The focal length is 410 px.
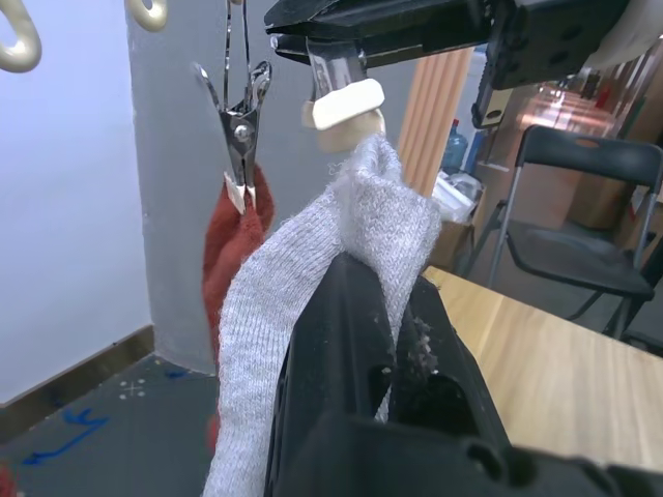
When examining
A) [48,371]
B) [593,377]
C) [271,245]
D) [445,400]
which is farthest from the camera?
[48,371]

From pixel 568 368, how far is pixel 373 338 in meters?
0.389

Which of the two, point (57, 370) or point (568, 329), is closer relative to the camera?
point (568, 329)

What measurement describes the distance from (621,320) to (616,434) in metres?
0.892

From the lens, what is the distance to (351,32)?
11.5cm

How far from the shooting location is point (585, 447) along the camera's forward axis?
1.007 feet

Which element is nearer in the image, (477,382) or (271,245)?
(477,382)

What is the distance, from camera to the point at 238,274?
0.102 meters

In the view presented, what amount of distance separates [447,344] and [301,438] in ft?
0.088

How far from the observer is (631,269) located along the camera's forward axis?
3.446 ft

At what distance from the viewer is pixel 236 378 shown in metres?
0.093

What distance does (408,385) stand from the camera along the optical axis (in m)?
0.063

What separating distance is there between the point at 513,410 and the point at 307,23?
13.28 inches

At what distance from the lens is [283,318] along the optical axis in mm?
98

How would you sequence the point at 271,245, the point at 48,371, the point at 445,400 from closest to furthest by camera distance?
1. the point at 445,400
2. the point at 271,245
3. the point at 48,371

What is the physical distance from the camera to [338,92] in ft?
0.373

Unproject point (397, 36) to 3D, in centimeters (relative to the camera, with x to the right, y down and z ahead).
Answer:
(2.0, -6.4, 12.2)

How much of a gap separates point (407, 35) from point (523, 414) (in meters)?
0.322

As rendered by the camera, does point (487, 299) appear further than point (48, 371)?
No

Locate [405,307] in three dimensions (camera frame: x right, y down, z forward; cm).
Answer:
(1.3, 1.0, 7.1)

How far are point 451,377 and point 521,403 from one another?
0.335 meters

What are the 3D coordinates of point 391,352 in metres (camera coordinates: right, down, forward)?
(0.009, 0.016, 0.061)

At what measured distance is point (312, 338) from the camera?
0.067m
